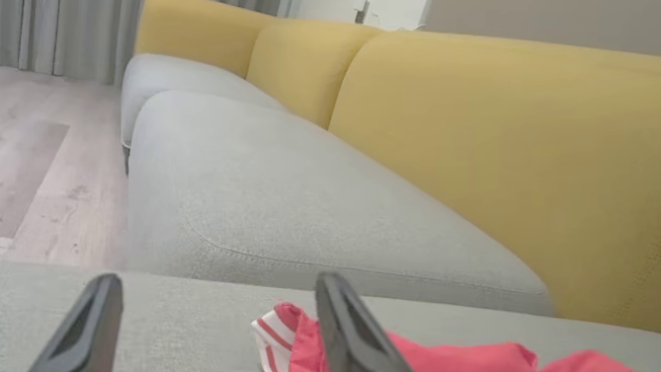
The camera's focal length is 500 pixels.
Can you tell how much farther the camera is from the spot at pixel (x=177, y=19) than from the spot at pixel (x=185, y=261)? Approx. 79.9 inches.
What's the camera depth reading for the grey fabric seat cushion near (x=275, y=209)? Approx. 25.3 inches.
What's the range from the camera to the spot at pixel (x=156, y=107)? Approx. 49.2 inches.
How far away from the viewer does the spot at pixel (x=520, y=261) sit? Approx. 32.3 inches.
